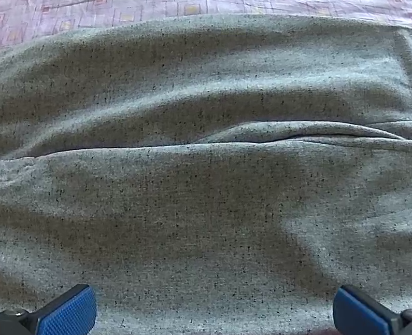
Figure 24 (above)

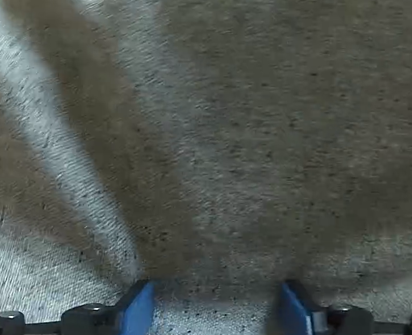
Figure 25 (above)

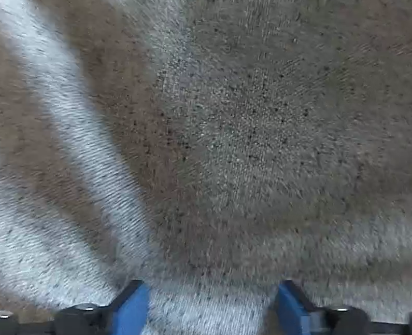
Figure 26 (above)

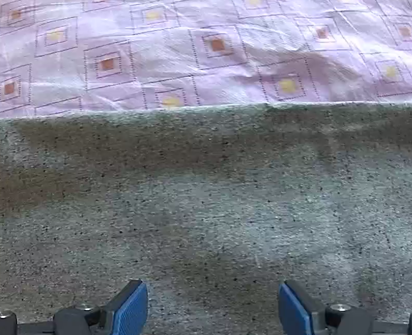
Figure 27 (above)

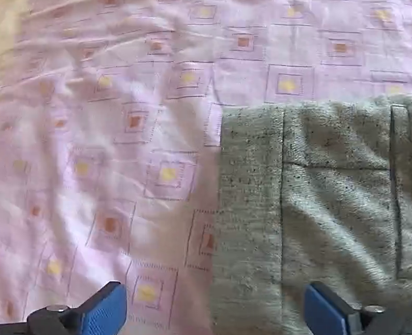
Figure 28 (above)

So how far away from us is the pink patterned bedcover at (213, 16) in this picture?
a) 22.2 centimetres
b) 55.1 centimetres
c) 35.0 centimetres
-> c) 35.0 centimetres
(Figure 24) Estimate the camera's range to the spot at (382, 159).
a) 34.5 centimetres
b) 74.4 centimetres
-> a) 34.5 centimetres
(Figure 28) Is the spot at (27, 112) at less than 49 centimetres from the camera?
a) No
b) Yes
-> b) Yes
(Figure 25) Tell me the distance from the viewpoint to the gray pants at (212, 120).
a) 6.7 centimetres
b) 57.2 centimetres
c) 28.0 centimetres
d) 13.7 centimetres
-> d) 13.7 centimetres
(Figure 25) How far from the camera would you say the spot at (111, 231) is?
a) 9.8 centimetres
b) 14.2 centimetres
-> b) 14.2 centimetres
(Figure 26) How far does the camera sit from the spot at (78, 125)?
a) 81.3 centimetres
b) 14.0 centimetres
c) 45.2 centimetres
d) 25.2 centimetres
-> b) 14.0 centimetres
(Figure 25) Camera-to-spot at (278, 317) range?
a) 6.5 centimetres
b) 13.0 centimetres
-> b) 13.0 centimetres
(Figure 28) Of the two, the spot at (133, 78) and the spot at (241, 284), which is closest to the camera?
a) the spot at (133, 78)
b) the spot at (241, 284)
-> b) the spot at (241, 284)
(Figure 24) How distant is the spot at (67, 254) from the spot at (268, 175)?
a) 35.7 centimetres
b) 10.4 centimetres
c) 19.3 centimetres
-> c) 19.3 centimetres
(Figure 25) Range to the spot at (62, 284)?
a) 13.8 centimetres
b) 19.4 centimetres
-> a) 13.8 centimetres
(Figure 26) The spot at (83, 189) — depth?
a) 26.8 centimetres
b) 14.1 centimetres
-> b) 14.1 centimetres
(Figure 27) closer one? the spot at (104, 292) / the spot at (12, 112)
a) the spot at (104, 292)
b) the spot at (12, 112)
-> a) the spot at (104, 292)
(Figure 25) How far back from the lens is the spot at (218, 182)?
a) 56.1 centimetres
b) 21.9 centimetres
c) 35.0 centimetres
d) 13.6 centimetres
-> d) 13.6 centimetres
